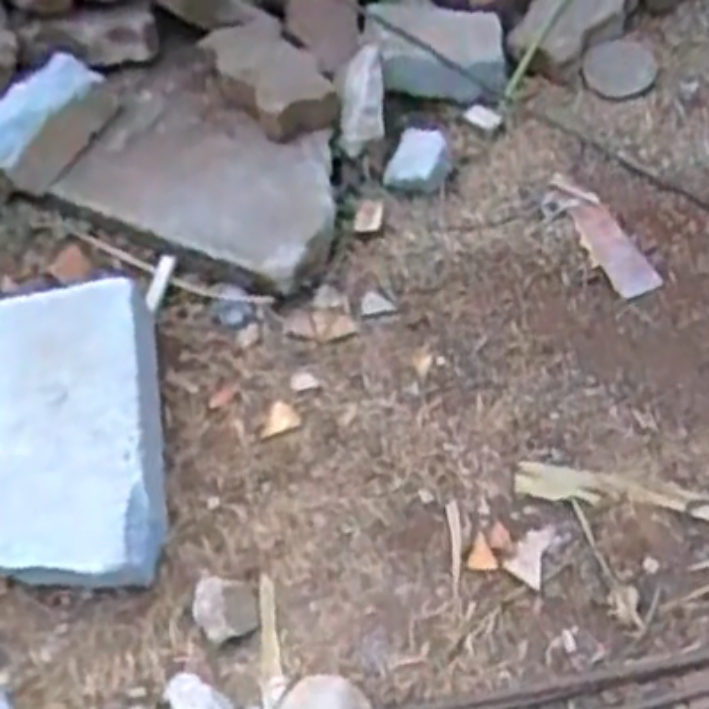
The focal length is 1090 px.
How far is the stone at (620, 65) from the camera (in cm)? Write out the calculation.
Endpoints: (581, 68), (659, 68)
True size ≈ 11.8 cm
Size in the image = 659 - 581 = 78 px
Distance from the camera = focal length × true size / size in the image = 1090 × 11.8 / 78 = 164.9 cm
